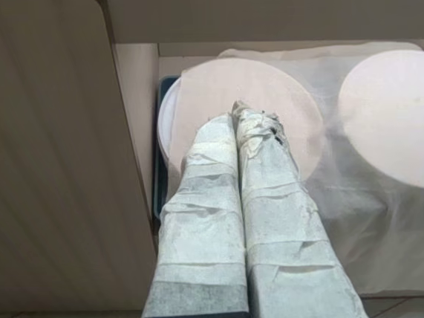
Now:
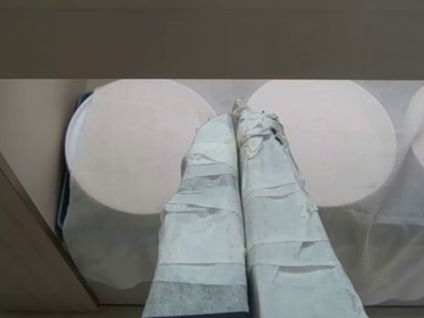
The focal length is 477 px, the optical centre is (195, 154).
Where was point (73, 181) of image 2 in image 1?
[171, 169]
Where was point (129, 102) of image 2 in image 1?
[218, 85]
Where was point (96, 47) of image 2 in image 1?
out of view
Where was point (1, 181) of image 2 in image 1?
[126, 165]
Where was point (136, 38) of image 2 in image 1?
out of view
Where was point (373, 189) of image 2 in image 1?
out of view
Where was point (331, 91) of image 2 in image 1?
out of view
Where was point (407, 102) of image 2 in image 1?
out of view
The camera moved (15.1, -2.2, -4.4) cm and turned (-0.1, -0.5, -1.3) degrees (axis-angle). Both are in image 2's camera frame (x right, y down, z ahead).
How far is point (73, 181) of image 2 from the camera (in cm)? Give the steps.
Same point in image 1: (171, 169)
Lens distortion: small
With the camera's turn undone = (171, 169) rotated by (0.1, 0.5, 1.3) degrees = (175, 168)
Disparity in x = 175 − 73 = 102 px
Pixels from centre = 175 − 195 = -20 px
Depth = (focal length × move right − pixels from centre × move ahead) / disparity = (477 × 15.1 − (-20) × (-4.4)) / 102 = (7202.7 − 88) / 102 = 7114.7 / 102 = 69.8 cm
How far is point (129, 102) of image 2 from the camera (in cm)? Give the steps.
Same point in image 1: (218, 85)
Lens distortion: small
With the camera's turn undone = (218, 85) rotated by (0.1, 0.5, 1.3) degrees = (224, 85)
Disparity in x = 224 − 129 = 95 px
Pixels from centre = 224 − 195 = 29 px
Depth = (focal length × move right − pixels from centre × move ahead) / disparity = (477 × 15.1 − 29 × (-4.4)) / 95 = (7202.7 − (-127.6)) / 95 = 7330.3 / 95 = 77.2 cm
